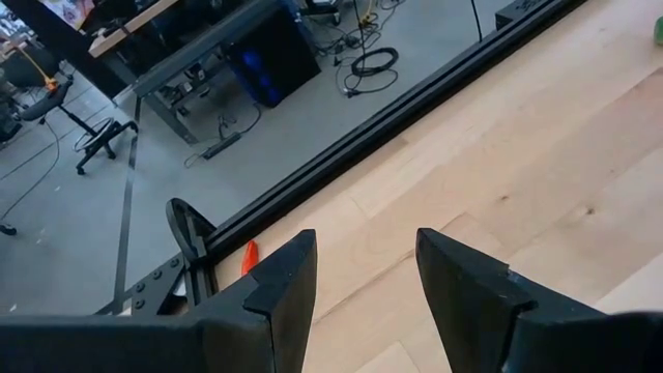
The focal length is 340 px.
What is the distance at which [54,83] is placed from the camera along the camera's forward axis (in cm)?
310.6

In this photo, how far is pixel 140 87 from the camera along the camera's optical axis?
220.5 centimetres

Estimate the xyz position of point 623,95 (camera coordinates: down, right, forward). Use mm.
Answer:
(-72, 220, 253)

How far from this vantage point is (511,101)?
299mm

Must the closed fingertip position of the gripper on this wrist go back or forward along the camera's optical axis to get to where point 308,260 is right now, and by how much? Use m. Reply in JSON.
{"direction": "back", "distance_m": 0.019}

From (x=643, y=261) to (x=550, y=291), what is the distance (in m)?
0.176

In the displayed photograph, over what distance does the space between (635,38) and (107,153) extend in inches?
147.12

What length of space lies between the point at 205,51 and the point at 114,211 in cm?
126.7

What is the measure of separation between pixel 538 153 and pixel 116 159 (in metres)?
3.398

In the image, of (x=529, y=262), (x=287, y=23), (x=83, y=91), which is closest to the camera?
(x=529, y=262)

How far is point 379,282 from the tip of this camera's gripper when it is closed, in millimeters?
143

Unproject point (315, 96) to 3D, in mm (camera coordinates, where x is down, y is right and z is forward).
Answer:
(-591, -120, 2134)

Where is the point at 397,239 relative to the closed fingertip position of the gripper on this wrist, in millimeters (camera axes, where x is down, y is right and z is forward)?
(19, 38, 149)

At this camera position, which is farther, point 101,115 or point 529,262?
point 101,115

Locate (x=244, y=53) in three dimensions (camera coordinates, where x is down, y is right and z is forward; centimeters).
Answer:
(-84.7, -55.4, 207.4)

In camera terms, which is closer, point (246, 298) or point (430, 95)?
point (246, 298)

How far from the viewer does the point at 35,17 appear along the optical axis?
236.4 cm

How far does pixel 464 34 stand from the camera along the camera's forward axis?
1.856 meters

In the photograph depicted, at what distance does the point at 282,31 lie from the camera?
210.4 centimetres

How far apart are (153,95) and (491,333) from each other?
2.664m

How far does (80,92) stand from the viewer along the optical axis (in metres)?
3.915

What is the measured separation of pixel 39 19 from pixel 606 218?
3.380 m

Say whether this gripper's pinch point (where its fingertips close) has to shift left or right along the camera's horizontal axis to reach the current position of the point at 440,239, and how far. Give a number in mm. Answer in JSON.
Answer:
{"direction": "right", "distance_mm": 20}

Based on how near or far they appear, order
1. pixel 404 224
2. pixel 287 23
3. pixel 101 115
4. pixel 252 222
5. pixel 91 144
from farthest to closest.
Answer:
pixel 101 115 > pixel 91 144 > pixel 287 23 > pixel 252 222 > pixel 404 224

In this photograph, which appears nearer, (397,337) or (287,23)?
(397,337)

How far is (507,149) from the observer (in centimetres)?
26.8

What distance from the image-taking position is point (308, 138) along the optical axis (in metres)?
1.874
